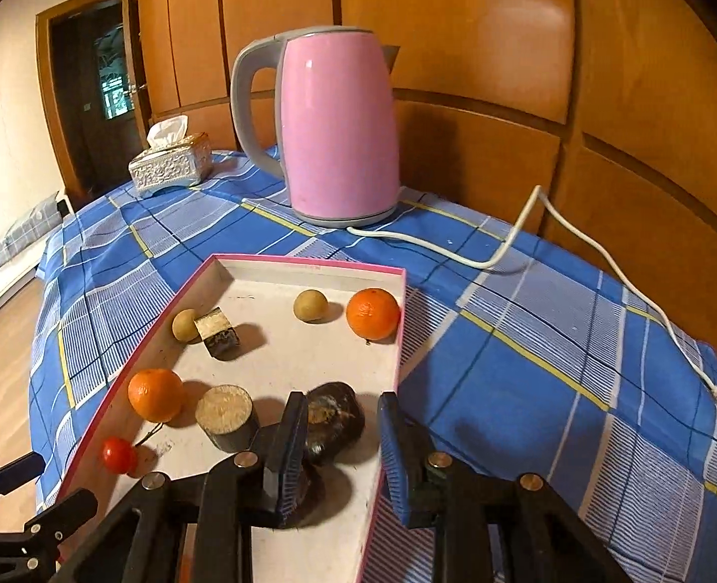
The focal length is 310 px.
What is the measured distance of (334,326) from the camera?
245mm

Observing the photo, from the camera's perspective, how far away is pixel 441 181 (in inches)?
17.65

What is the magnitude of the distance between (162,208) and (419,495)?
23.94 inches

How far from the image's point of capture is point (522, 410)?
0.626 feet

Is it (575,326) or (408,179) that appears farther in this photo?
(408,179)

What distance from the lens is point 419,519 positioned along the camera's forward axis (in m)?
0.06

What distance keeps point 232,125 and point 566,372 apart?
889mm

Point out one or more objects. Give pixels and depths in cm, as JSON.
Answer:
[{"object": "dark fruit", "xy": [334, 422], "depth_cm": 14.9}, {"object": "pink kettle", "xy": [334, 127], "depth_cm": 29.4}, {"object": "red cherry tomato", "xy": [118, 454], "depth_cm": 12.9}, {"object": "pink-rimmed white tray", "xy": [299, 264], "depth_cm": 27.1}]

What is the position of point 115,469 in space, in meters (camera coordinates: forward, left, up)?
(0.125, 0.154, -0.109)

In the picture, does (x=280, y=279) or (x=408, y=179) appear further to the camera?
(x=408, y=179)

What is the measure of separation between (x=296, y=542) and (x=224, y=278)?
0.24 metres

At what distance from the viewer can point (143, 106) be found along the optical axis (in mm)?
1304

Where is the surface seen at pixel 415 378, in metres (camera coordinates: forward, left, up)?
(0.211, -0.041, -0.061)

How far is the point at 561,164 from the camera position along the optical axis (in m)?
0.32

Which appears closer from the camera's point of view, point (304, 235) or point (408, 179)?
point (304, 235)

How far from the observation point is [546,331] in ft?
0.81

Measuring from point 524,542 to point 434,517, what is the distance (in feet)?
0.08

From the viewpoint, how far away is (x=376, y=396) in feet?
0.64
